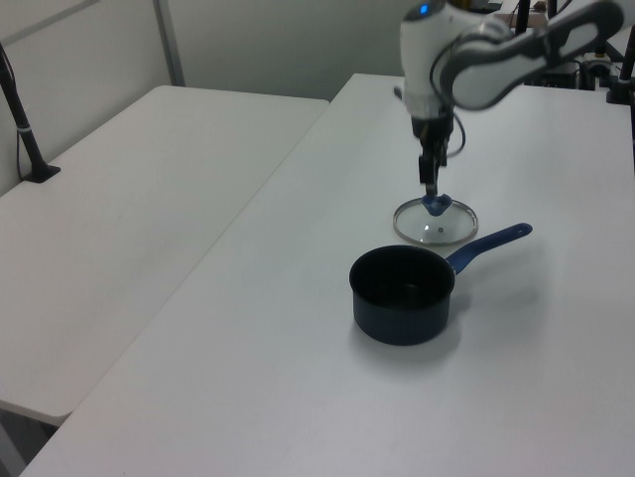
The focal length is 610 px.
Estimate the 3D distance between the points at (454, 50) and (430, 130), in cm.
17.4
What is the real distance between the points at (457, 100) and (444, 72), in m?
0.047
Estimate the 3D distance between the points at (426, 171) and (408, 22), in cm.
26.5
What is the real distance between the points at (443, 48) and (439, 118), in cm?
13.4
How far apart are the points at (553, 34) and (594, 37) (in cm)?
5.5
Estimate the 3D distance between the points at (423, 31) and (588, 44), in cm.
24.4
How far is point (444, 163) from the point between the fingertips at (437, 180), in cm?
4.5
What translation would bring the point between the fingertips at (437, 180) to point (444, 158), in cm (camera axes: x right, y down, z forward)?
1.6, -4.5, 1.2
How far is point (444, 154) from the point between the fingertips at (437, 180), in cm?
5.4
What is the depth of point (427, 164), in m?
1.086
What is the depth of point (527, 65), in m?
0.865
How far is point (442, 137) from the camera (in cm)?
108.3
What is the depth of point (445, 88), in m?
0.925
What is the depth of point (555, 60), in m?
0.857
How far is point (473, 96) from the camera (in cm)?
90.1
